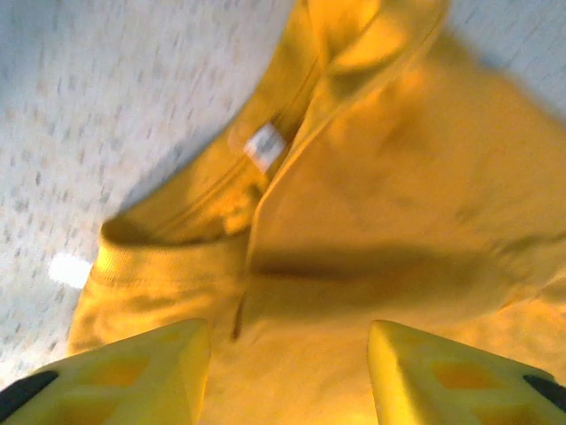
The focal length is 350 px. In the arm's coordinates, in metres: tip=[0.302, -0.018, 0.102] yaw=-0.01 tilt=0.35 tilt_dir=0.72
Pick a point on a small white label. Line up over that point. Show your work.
Small white label: at (263, 146)
Spot straight below the gripper: (243, 238)
Error right in the picture ≈ 0.011 m
Error up in the picture ≈ 0.046 m
Picture right, in the arm's axes = (cos(yaw), sin(yaw)) = (cos(-0.01), sin(-0.01)) = (1.000, -0.010)
Picture up, in the arm's axes = (-sin(yaw), cos(yaw)) = (0.010, 1.000)
Move = error right * picture right + error up * picture up = 0.011 * (1.000, -0.010) + 0.046 * (0.010, 1.000) = (0.011, 0.046) m
New position = tip + move = (0.302, -0.018) + (0.011, 0.046) = (0.313, 0.028) m
Length of the move = sqrt(0.011^2 + 0.046^2) = 0.047 m
Lined up already (within 0.02 m)? 0.047 >= 0.02, so no
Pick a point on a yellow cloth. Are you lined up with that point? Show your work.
Yellow cloth: at (409, 207)
Spot straight below the gripper: (243, 238)
Error right in the picture ≈ 0.094 m
Error up in the picture ≈ 0.011 m
Picture right, in the arm's axes = (cos(yaw), sin(yaw)) = (cos(-0.01), sin(-0.01)) = (1.000, -0.010)
Picture up, in the arm's axes = (-sin(yaw), cos(yaw)) = (0.010, 1.000)
Move = error right * picture right + error up * picture up = 0.094 * (1.000, -0.010) + 0.011 * (0.010, 1.000) = (0.094, 0.010) m
New position = tip + move = (0.302, -0.018) + (0.094, 0.010) = (0.396, -0.008) m
Length of the move = sqrt(0.094^2 + 0.010^2) = 0.095 m
Lined up (within 0.02 m)? 0.095 >= 0.02, so no
